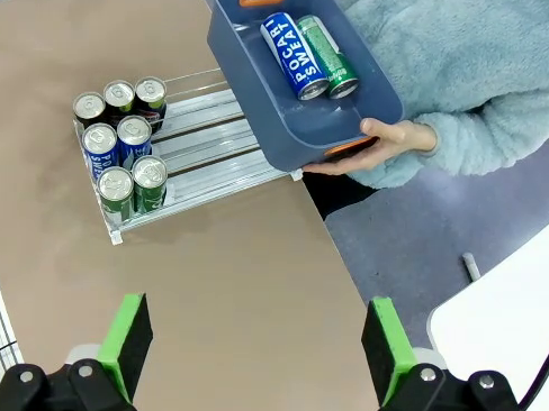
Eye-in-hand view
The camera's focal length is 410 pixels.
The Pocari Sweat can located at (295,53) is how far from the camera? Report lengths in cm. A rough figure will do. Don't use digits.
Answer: fifty-six centimetres
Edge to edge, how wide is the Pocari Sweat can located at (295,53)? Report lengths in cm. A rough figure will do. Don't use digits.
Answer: five centimetres
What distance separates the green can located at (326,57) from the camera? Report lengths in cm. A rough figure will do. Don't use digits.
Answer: fifty-seven centimetres
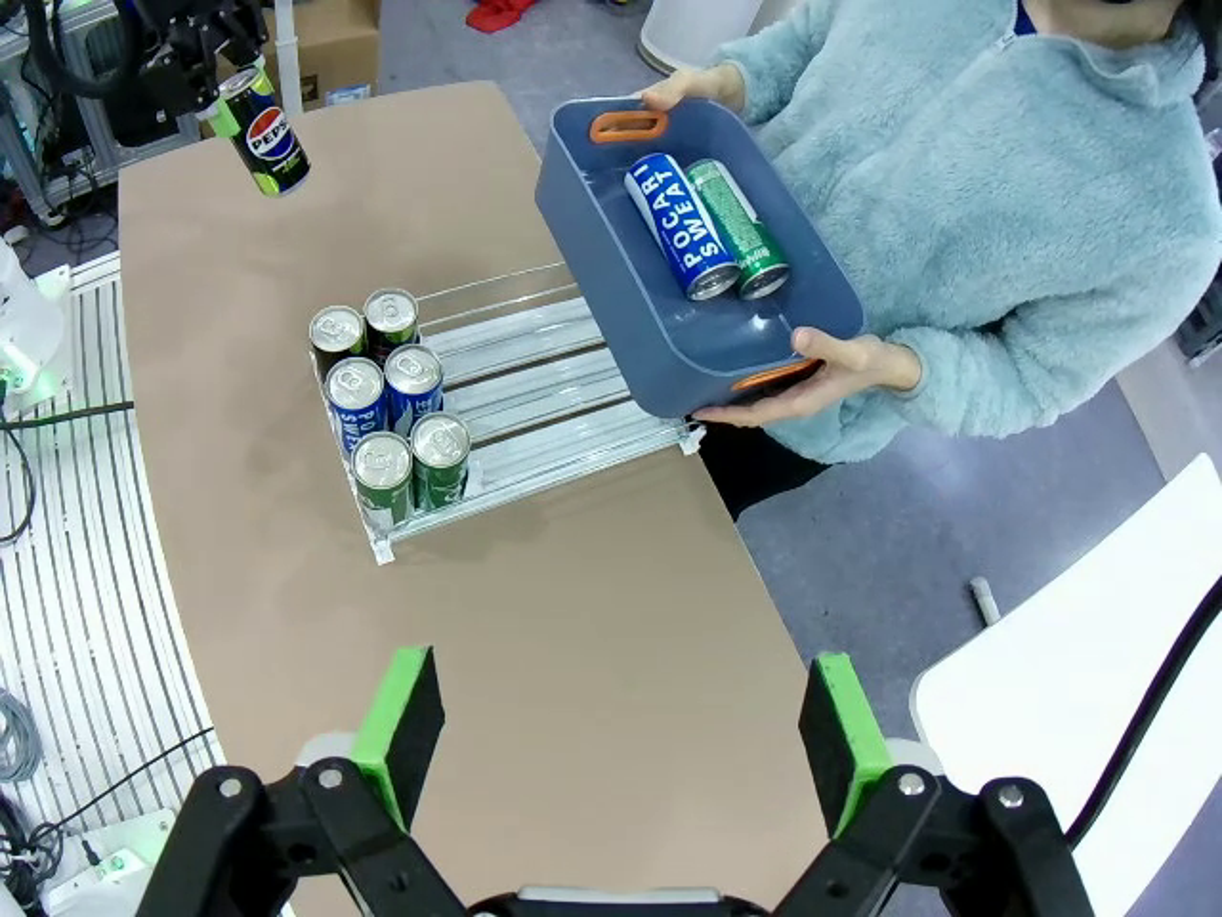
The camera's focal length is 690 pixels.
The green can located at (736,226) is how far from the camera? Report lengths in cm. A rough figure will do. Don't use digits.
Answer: fifty-seven centimetres
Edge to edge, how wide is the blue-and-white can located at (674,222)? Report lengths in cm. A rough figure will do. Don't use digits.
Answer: five centimetres
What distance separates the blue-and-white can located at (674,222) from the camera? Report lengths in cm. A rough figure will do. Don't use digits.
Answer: fifty-seven centimetres
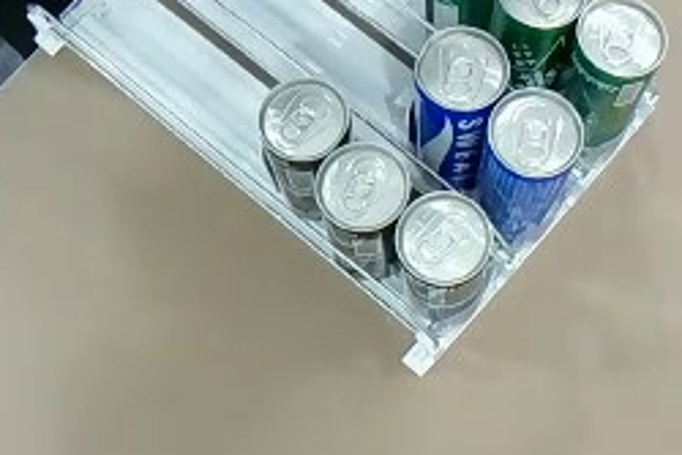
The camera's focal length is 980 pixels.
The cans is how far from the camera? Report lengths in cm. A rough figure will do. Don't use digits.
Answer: fifty-two centimetres
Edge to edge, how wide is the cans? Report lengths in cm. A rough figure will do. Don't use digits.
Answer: four centimetres
